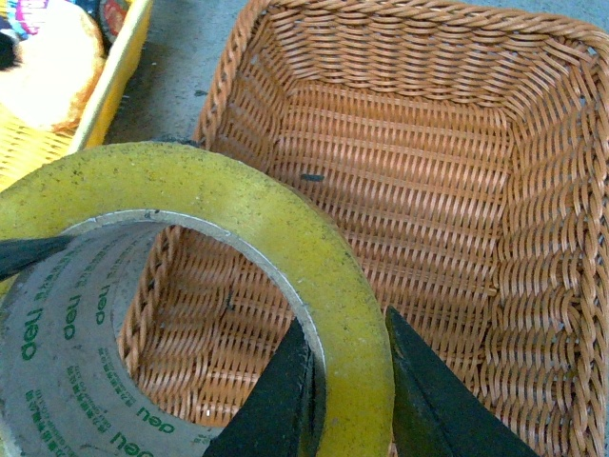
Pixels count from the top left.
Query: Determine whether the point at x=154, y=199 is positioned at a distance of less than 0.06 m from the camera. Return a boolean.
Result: false
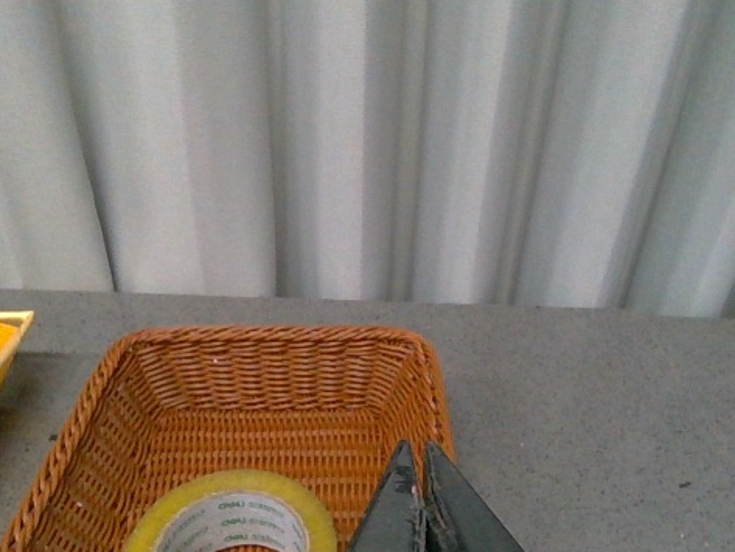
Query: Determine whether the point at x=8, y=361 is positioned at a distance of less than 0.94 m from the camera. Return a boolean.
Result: true
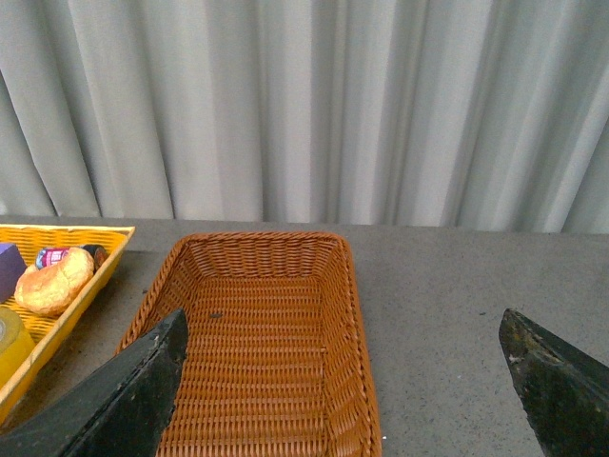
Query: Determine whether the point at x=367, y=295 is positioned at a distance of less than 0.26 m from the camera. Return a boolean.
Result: false
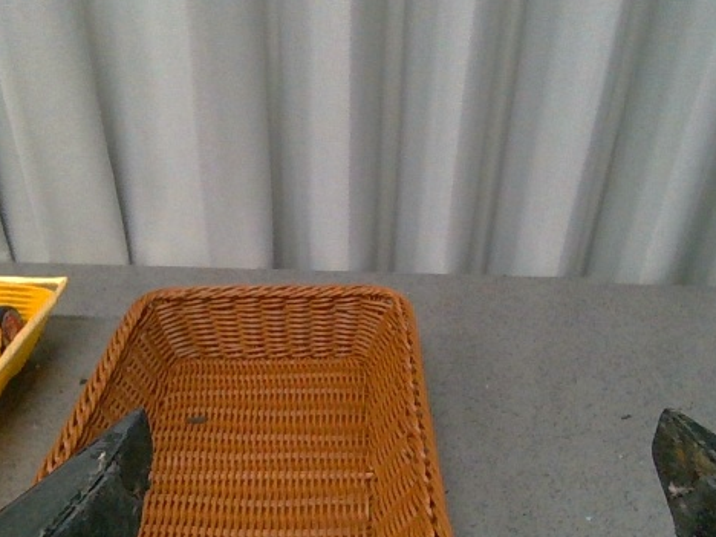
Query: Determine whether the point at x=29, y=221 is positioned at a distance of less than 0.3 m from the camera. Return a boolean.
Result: false
